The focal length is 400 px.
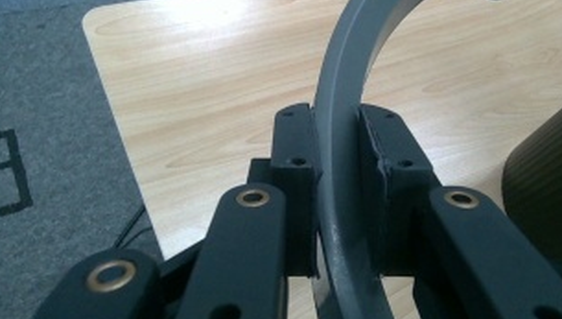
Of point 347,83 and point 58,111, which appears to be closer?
point 347,83

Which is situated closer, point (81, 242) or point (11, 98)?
point (81, 242)

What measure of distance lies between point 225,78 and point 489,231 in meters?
0.375

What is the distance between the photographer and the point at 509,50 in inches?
20.31

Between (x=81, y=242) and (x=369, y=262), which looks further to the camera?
(x=81, y=242)

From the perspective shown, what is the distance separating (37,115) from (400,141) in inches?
44.78

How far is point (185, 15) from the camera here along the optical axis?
44.5 cm

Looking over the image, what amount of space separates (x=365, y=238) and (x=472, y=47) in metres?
0.503

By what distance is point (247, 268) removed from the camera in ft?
0.199

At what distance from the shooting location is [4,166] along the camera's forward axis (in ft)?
3.153

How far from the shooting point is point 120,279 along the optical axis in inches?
2.47

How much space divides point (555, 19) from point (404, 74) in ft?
1.016

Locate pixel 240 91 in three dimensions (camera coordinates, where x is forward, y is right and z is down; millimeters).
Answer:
(411, -40, -70)

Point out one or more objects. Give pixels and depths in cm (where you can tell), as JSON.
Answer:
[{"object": "ring", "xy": [354, 85]}, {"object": "black digit", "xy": [21, 177], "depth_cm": 95.5}]

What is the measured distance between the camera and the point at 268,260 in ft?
0.203

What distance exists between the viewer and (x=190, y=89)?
0.402 m

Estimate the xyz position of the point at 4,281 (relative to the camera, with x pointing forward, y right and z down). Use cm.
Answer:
(85.6, -55.8, 24.6)

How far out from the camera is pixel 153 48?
0.418 m
